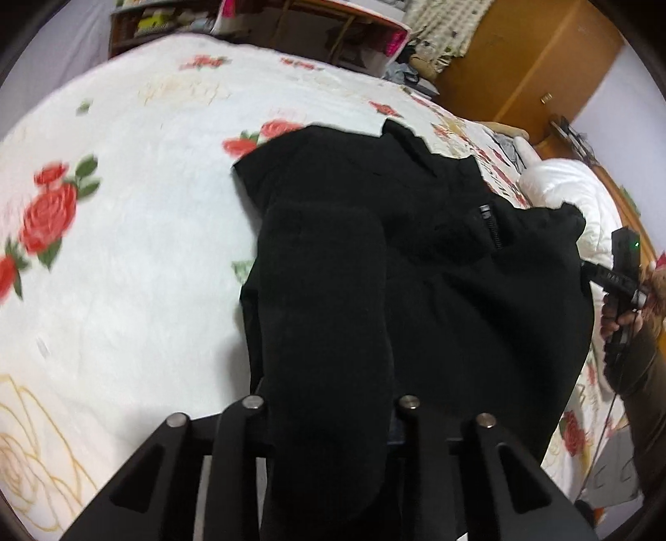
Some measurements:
- camera-nearest of the surface at (240, 201) and the surface at (171, 272): The surface at (171, 272).
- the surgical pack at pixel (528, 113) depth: Not in the image.
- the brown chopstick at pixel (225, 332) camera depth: Brown chopstick not visible.
- the black garment at pixel (438, 291) distance to camera: 20.1 centimeters.
